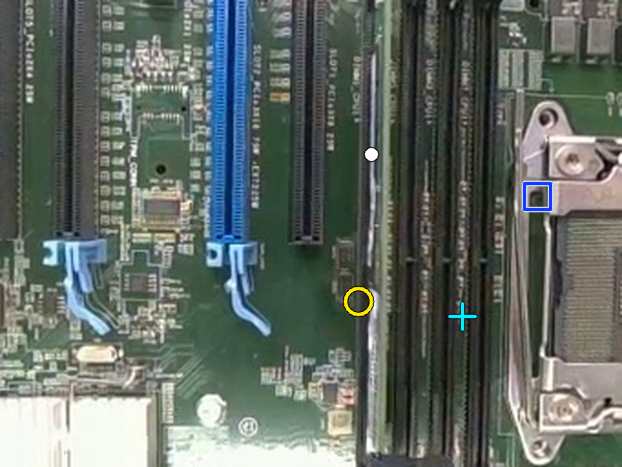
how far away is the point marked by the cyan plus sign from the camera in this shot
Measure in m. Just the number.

0.199

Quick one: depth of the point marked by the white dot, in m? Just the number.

0.185

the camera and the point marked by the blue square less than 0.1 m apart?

no

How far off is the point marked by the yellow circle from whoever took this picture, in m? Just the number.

0.201

